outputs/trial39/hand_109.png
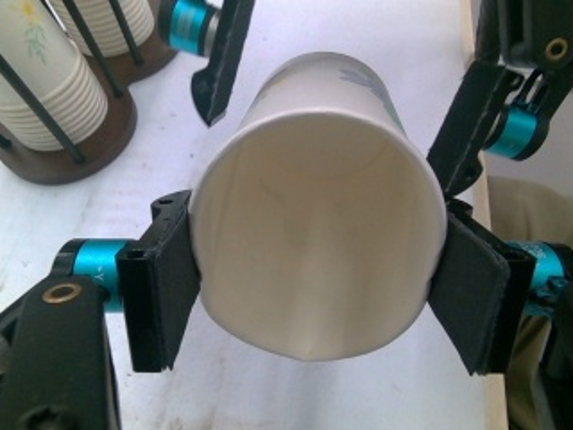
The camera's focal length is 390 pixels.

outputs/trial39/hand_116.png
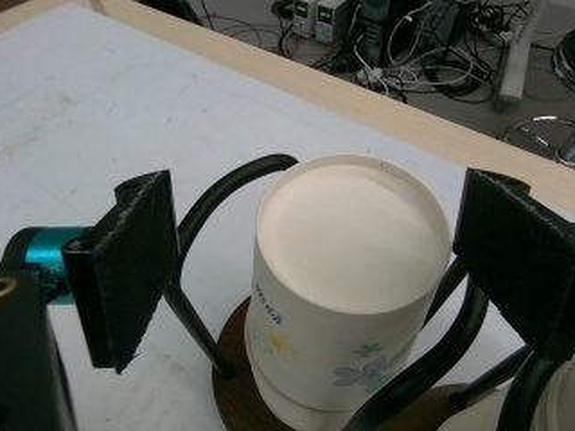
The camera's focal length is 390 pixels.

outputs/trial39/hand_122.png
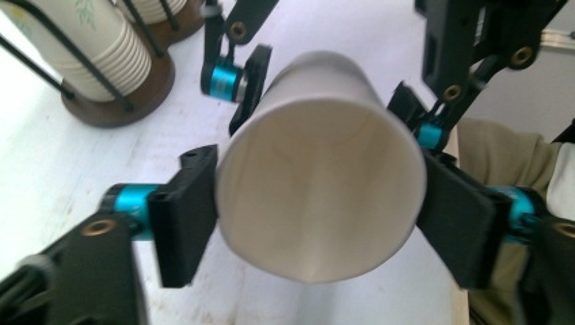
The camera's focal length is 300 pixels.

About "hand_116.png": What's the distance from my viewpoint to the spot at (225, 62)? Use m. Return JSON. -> {"value_m": 0.434}
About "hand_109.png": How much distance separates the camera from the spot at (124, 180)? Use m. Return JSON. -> {"value_m": 0.278}
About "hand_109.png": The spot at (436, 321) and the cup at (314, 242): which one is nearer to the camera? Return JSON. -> {"value": "cup at (314, 242)"}
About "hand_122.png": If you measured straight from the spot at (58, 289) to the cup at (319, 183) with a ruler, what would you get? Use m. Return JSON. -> {"value_m": 0.088}
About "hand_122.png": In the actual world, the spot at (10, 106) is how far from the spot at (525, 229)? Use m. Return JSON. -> {"value_m": 0.406}
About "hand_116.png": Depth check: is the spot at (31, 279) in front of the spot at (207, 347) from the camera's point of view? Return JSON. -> {"value": true}
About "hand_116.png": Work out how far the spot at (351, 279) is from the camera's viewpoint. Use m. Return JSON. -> {"value_m": 0.103}
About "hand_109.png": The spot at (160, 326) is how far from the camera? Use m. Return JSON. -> {"value_m": 0.078}
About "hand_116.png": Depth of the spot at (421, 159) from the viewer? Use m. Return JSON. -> {"value_m": 0.318}
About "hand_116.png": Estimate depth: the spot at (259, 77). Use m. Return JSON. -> {"value_m": 0.414}
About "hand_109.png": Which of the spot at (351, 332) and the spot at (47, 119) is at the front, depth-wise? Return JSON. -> {"value": "spot at (351, 332)"}
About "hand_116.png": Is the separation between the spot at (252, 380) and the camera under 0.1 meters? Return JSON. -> {"value": false}
